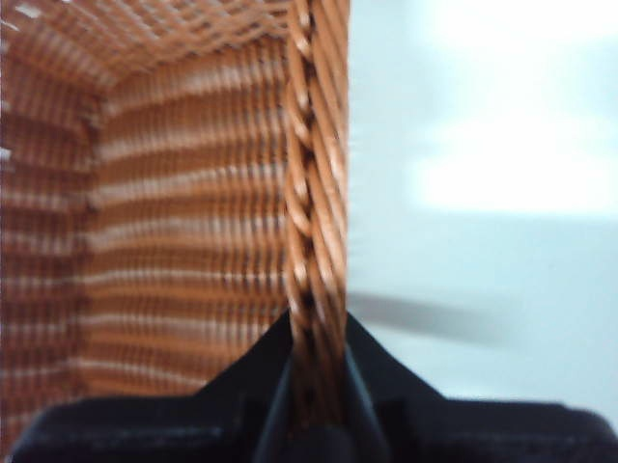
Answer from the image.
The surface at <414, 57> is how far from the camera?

It's 0.181 m away.

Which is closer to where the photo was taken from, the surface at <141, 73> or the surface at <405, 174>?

The surface at <405, 174> is nearer the lens.

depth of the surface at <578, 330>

Close to 0.151 m.

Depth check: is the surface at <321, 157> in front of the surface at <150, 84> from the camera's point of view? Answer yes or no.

yes

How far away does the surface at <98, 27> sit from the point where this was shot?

0.191 m or so.

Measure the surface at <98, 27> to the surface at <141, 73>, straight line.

I'd say 0.029 m.

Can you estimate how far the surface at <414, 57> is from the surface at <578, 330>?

The distance is about 0.121 m.

